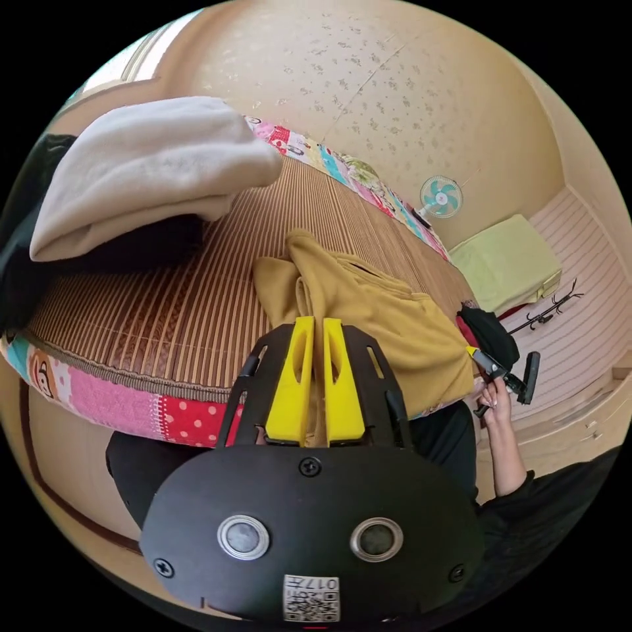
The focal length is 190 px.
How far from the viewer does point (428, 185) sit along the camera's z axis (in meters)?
1.204

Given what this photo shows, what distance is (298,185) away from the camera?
503 millimetres

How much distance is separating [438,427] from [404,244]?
76.3 cm

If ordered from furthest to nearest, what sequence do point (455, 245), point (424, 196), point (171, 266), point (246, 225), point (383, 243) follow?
point (455, 245) > point (424, 196) > point (383, 243) > point (246, 225) > point (171, 266)

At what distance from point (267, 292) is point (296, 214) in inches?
11.23

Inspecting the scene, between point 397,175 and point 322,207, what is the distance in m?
1.480

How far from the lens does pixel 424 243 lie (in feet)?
3.404

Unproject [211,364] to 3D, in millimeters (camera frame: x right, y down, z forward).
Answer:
(-115, 46, 179)

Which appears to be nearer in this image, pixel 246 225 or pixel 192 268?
pixel 192 268

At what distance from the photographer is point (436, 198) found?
4.055ft

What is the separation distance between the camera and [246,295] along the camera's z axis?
242 millimetres

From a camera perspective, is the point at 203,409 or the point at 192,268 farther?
the point at 192,268

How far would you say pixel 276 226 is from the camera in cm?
34.8

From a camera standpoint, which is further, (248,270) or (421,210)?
(421,210)

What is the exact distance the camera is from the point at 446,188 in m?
1.130

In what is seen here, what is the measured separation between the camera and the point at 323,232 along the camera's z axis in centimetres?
43.3

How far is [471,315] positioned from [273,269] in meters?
0.910

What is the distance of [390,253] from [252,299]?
0.556 m

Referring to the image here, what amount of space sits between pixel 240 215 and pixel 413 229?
3.914ft

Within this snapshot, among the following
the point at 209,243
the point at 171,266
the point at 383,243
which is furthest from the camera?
the point at 383,243

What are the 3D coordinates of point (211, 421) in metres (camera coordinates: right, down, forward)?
(-0.113, 0.105, 0.162)

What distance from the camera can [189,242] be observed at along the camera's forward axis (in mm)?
189

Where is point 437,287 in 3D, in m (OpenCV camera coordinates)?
(0.557, -0.162, 0.754)
